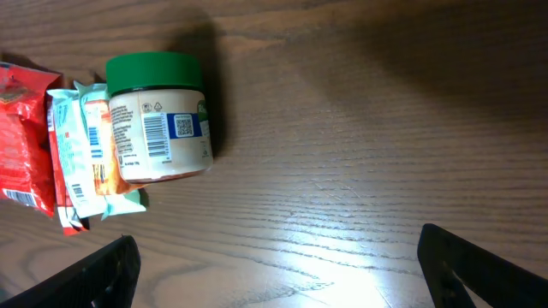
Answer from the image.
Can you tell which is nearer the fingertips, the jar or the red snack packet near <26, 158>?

The jar

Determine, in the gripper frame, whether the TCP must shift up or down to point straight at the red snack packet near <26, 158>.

Down

